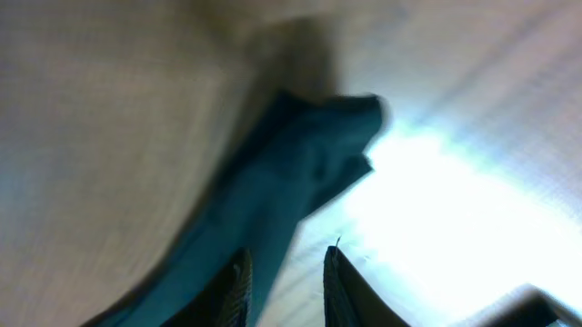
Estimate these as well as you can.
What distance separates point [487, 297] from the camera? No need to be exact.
Roughly 0.21m
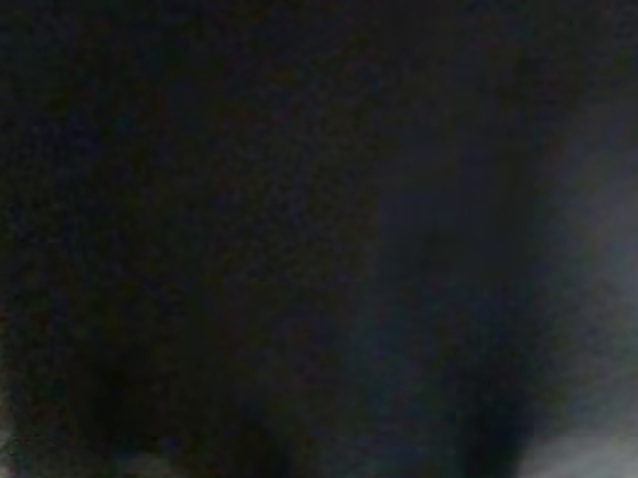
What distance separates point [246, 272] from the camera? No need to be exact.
Roughly 0.08m
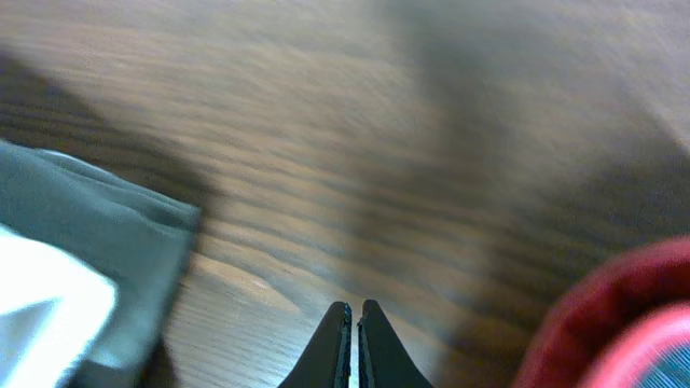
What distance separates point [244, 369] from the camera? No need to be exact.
Roughly 0.17m
